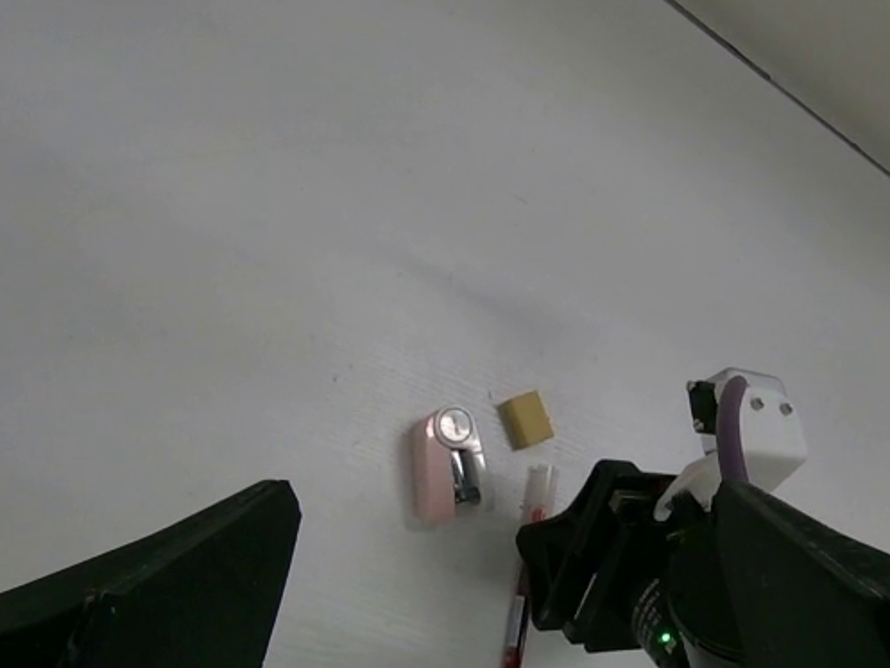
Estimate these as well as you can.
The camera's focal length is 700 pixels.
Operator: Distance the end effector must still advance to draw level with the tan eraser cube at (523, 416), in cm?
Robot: 19.7
